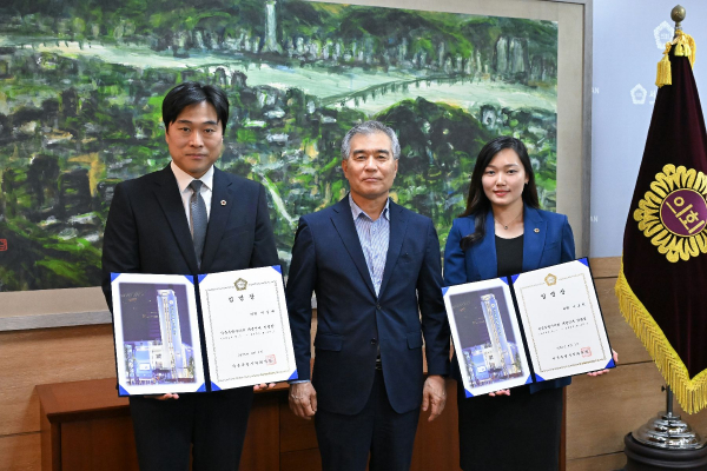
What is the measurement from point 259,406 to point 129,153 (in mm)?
1077

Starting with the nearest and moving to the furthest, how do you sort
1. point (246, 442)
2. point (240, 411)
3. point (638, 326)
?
1. point (240, 411)
2. point (246, 442)
3. point (638, 326)

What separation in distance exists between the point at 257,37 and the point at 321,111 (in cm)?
40

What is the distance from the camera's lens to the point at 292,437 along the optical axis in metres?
2.45

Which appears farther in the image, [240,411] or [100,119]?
[100,119]

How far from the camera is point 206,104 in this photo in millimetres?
1794

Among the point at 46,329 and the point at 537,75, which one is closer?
the point at 46,329

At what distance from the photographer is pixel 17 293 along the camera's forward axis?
91.9 inches

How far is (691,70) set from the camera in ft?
9.14

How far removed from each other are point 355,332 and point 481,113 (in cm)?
157

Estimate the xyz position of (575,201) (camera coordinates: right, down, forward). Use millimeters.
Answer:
(1104, -167, 3199)

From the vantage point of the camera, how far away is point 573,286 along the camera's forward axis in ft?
6.54

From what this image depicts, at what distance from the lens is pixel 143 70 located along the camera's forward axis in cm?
245

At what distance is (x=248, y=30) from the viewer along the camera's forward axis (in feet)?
8.51

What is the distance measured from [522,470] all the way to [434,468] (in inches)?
27.6

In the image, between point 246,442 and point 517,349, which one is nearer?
point 517,349

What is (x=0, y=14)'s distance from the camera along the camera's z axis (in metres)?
2.24

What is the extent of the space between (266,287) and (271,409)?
792mm

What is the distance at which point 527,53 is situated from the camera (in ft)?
10.1

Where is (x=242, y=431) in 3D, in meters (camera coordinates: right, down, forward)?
(-0.31, 0.55, 1.79)

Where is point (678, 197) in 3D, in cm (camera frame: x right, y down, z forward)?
(140, -16, 277)

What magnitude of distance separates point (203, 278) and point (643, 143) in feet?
8.33

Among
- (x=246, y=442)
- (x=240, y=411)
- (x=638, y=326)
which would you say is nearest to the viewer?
(x=240, y=411)
